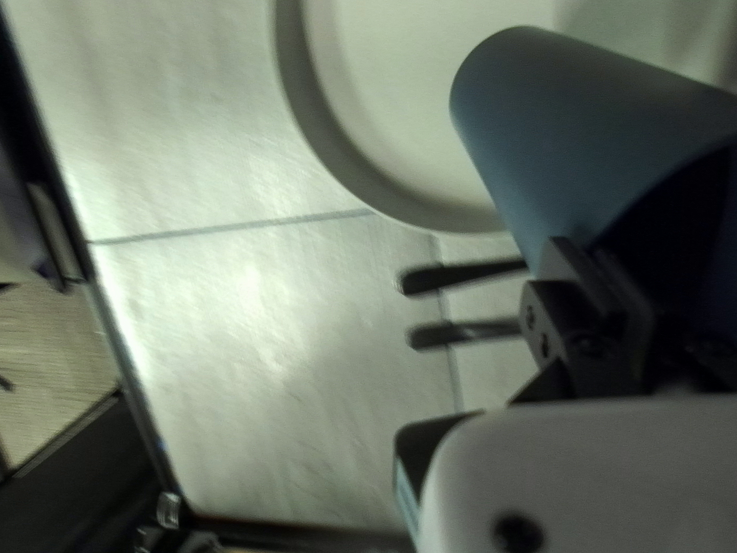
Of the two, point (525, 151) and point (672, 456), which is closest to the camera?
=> point (672, 456)
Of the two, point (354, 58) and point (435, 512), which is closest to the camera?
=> point (435, 512)
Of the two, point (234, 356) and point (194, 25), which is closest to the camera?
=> point (194, 25)
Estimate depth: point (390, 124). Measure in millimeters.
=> 351
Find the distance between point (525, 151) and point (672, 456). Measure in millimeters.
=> 121
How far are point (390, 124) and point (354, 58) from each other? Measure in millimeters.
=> 46
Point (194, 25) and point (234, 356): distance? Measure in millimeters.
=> 262
